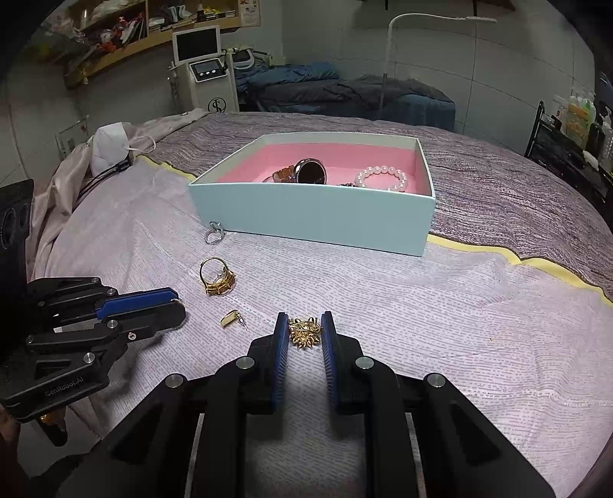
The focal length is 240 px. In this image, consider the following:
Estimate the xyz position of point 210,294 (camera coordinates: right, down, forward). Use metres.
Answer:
(-0.066, 0.025, 0.153)

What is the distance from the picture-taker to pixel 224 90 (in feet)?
4.012

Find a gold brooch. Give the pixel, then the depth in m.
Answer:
(305,333), 0.121 m

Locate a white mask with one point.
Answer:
(109, 148)

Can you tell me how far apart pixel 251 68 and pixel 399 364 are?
100.68 inches

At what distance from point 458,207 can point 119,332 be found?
28.7 centimetres

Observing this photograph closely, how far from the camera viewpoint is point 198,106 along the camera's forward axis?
1176mm

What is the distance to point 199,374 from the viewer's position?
11.0 cm

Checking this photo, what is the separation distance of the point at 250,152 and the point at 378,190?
0.621 feet

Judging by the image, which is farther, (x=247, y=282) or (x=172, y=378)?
(x=247, y=282)

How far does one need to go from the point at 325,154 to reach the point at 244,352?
0.800 ft

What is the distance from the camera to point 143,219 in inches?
8.81

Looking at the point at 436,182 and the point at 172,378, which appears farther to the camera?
the point at 436,182

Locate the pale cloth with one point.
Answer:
(460, 326)

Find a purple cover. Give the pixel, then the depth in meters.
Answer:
(498, 184), 0.213 meters

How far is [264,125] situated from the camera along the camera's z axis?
1.551 ft

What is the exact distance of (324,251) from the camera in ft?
0.560

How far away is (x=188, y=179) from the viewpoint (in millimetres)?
302

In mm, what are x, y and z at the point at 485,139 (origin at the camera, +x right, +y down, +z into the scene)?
(1012, -673, 909)

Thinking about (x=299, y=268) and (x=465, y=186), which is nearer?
(x=299, y=268)

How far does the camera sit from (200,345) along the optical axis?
12.4cm
